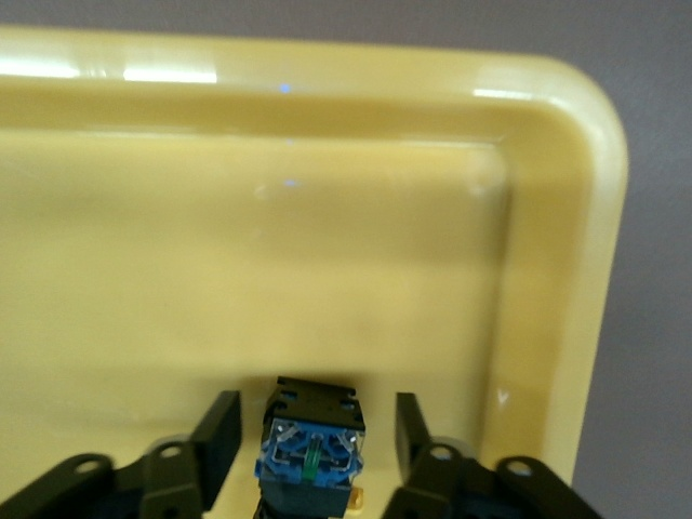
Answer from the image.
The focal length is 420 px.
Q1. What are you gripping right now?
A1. Nothing; your jaws are open

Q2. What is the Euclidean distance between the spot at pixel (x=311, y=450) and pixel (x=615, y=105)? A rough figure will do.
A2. 166 mm

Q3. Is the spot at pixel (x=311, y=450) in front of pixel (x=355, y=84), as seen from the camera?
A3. no

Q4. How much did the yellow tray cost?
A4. Can't tell from the photo

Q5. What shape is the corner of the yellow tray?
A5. Rounded

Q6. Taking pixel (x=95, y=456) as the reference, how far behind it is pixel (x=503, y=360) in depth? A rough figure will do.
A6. 60 mm

